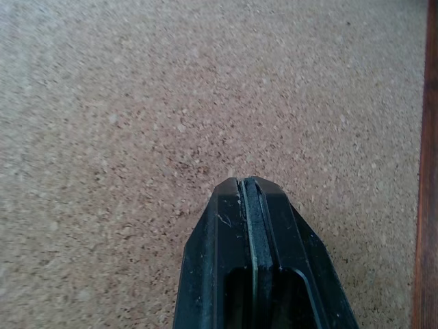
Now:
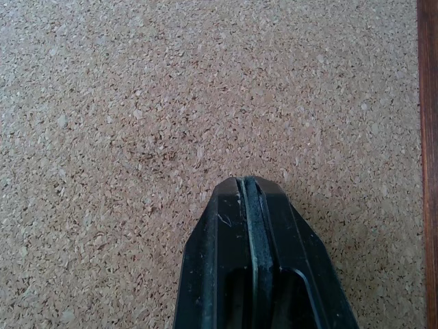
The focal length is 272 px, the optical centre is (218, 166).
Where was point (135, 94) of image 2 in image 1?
[182, 111]
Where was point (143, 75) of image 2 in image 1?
[191, 97]
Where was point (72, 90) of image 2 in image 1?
[127, 95]
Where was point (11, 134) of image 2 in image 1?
[66, 120]
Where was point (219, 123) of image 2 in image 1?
[251, 151]
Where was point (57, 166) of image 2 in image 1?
[101, 156]
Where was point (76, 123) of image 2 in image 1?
[126, 124]
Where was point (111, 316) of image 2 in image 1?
[125, 303]
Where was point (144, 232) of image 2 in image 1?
[170, 232]
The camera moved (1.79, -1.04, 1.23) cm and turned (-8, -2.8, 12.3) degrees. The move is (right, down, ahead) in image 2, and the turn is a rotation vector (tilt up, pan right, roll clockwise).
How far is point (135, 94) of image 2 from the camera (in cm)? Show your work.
Match in image 1: (182, 111)
Lens distortion: small
Corrected for the turn = (182, 111) rotated by (8, 2.8, -12.3) degrees = (179, 79)
Parallax in x = 179 - 135 = 44 px
Pixels from centre = 179 - 218 = -39 px
Depth = (focal length * move right - pixels from centre * move ahead) / parallax = (272 * 1.79 - (-39) * 1.23) / 44 = (486.88 - (-47.97)) / 44 = 534.85 / 44 = 12.2 cm
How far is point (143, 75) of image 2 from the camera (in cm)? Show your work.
Match in image 1: (191, 97)
Lens distortion: small
Corrected for the turn = (191, 97) rotated by (8, 2.8, -12.3) degrees = (185, 62)
Parallax in x = 185 - 143 = 42 px
Pixels from centre = 185 - 218 = -33 px
Depth = (focal length * move right - pixels from centre * move ahead) / parallax = (272 * 1.79 - (-33) * 1.23) / 42 = (486.88 - (-40.59)) / 42 = 527.47 / 42 = 12.6 cm
